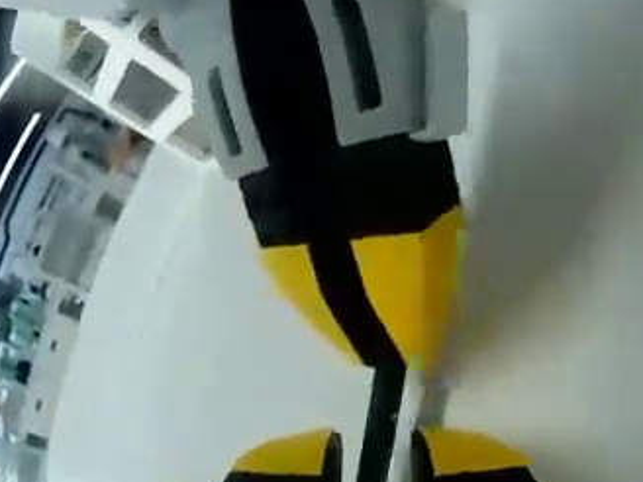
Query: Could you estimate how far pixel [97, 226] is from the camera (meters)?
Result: 2.240 meters
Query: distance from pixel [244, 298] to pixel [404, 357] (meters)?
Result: 0.154 meters
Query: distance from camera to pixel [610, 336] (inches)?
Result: 3.5 inches
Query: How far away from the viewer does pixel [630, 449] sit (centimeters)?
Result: 7.2 centimeters
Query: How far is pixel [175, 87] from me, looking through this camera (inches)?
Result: 11.1 inches
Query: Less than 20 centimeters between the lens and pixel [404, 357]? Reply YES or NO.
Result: YES
